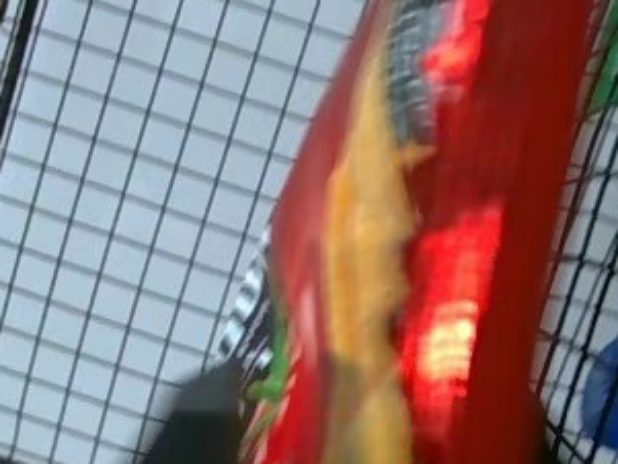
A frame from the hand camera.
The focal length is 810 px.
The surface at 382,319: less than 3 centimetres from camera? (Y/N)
N
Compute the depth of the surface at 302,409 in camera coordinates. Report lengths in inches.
2.9 inches
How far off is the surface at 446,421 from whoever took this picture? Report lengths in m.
0.058 metres
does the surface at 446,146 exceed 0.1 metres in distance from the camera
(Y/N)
N
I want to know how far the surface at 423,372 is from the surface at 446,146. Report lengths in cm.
1.7 centimetres
